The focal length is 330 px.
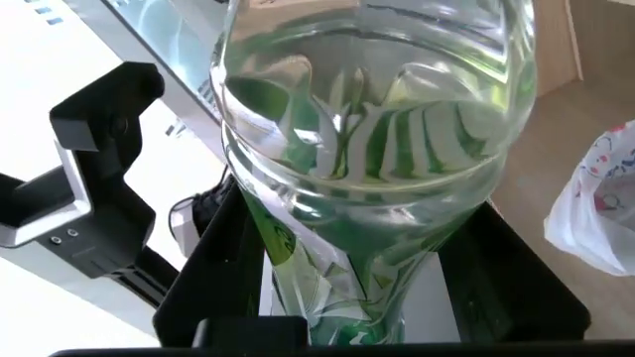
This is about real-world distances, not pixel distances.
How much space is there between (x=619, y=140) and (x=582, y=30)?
340 mm

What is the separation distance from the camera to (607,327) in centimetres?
45.7

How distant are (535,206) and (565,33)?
0.425 m

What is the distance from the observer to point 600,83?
745 mm

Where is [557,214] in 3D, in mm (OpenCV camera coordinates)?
(394, 59, 528)

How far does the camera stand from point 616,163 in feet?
1.828

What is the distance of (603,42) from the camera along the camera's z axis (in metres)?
0.731

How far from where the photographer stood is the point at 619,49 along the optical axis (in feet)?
2.419

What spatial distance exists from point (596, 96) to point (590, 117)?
69mm

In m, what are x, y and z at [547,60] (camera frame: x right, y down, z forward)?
(0.556, -0.285, 0.777)

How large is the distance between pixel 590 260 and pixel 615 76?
20.04 inches

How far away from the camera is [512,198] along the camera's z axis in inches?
26.72

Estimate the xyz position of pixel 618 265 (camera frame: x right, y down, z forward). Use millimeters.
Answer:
(417, 120, 446)

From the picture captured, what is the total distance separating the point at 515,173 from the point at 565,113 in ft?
0.644

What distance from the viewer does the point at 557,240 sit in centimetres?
52.0

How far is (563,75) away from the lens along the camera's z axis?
79.6 cm

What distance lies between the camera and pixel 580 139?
67.7 cm
